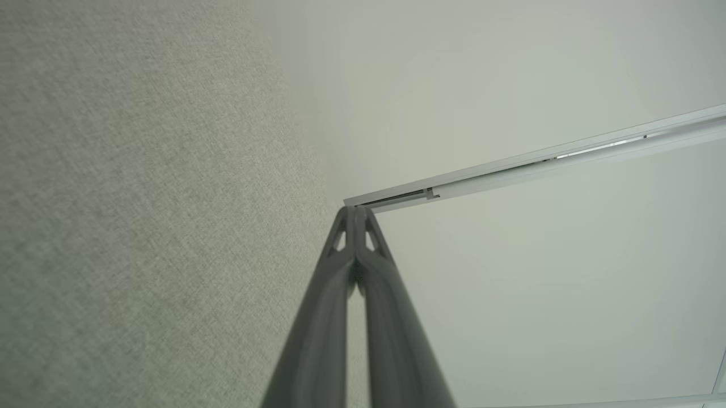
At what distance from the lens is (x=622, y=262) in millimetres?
745

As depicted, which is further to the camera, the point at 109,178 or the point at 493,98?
the point at 493,98

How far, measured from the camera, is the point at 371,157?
0.724 m

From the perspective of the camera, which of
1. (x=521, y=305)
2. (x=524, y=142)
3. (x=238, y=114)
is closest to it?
(x=238, y=114)

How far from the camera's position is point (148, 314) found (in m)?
0.136

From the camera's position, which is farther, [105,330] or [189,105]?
[189,105]

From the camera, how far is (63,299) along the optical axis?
10.8 cm

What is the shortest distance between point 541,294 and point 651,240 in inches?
12.58

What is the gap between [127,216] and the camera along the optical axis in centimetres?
13.7

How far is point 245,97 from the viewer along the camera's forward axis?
257 mm

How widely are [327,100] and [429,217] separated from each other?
1.367 feet

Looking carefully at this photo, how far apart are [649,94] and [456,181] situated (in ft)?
1.461

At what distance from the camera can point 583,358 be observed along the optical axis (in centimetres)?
90.3

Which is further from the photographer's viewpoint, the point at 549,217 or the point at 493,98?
the point at 549,217

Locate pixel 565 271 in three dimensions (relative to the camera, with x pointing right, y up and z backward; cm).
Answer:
(59.0, -22.2, -78.3)

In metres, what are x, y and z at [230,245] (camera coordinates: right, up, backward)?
(-0.093, -0.036, -0.195)

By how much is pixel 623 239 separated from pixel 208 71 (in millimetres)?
992

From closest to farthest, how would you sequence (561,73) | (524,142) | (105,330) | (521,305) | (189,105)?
(105,330), (189,105), (561,73), (524,142), (521,305)

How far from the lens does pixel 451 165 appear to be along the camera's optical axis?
0.703m

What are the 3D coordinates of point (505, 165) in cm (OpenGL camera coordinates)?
(35.8, 7.2, -68.5)

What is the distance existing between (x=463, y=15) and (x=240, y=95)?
20.63 inches

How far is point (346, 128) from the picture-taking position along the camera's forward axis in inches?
27.48

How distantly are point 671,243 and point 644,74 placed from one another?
47.6 centimetres
